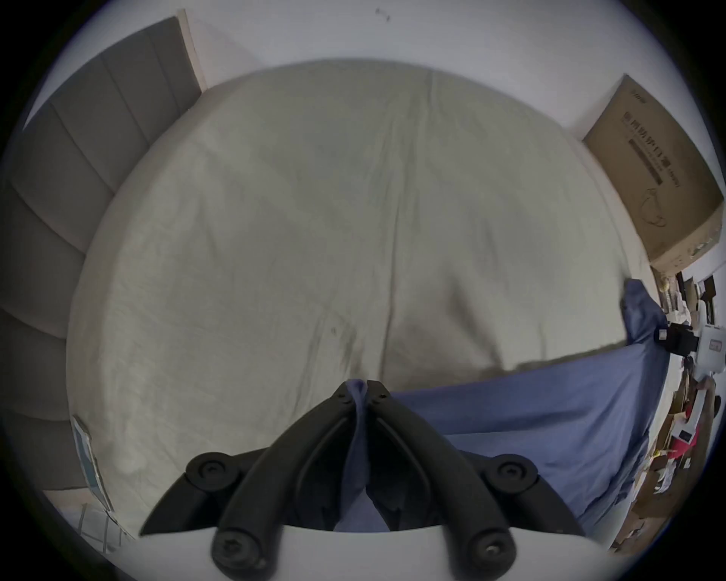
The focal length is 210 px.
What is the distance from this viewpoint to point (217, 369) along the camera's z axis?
0.131 metres

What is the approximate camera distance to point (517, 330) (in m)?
0.151

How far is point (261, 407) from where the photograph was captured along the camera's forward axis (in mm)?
126

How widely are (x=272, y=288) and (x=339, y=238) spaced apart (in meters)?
0.065

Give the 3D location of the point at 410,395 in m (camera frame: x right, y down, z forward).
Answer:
(0.032, 0.071, 0.133)

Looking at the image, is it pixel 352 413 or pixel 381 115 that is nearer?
pixel 352 413

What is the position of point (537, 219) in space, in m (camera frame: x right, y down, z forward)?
(0.210, -0.086, 0.193)

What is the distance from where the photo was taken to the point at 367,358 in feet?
0.463

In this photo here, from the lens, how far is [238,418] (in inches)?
4.77

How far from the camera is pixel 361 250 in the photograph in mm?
165

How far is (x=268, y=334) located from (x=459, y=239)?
17.3 centimetres

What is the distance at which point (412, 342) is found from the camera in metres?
0.146

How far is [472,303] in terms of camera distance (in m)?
0.156

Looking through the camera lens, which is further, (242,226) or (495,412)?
(242,226)

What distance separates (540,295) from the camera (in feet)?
0.533

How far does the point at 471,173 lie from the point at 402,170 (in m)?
0.087

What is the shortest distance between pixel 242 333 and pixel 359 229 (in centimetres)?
12.3

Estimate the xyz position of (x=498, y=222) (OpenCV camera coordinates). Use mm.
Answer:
(137, -70, 184)

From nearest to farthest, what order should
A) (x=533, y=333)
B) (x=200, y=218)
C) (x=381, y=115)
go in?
1. (x=533, y=333)
2. (x=200, y=218)
3. (x=381, y=115)

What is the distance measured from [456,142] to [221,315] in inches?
12.98

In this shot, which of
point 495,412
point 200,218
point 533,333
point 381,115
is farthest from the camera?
point 381,115

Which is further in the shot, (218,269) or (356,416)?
(218,269)

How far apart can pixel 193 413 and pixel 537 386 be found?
0.940 feet
